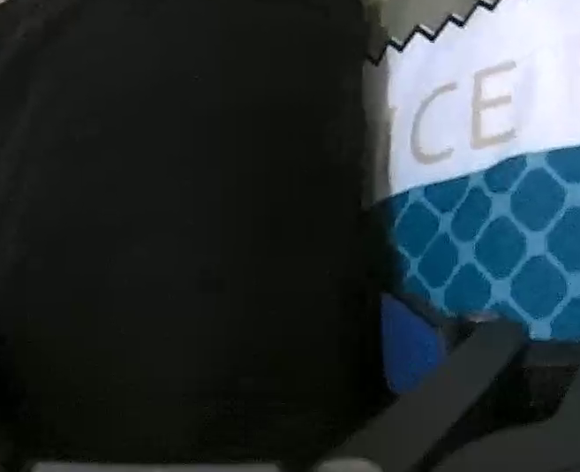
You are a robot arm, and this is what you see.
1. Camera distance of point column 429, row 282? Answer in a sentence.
In this image, the depth of point column 429, row 282 is roughly 14.5 centimeters.
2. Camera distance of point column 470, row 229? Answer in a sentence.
In this image, the depth of point column 470, row 229 is roughly 14.1 centimeters.
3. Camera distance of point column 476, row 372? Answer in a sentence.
In this image, the depth of point column 476, row 372 is roughly 8.3 centimeters.
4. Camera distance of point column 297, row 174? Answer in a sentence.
In this image, the depth of point column 297, row 174 is roughly 14.2 centimeters.
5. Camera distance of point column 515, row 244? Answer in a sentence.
In this image, the depth of point column 515, row 244 is roughly 13.3 centimeters.
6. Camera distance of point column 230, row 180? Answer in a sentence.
In this image, the depth of point column 230, row 180 is roughly 13.7 centimeters.
